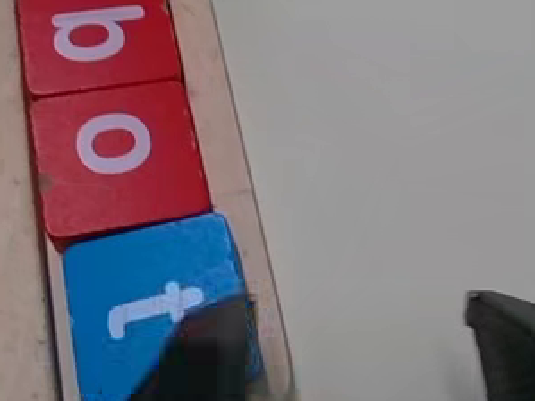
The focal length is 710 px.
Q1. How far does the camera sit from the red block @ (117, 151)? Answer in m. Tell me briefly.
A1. In camera coordinates, the red block @ (117, 151) has a depth of 0.128 m.

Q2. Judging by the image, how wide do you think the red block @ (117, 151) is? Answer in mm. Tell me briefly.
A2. Side to side, the width of the red block @ (117, 151) is about 28 mm.

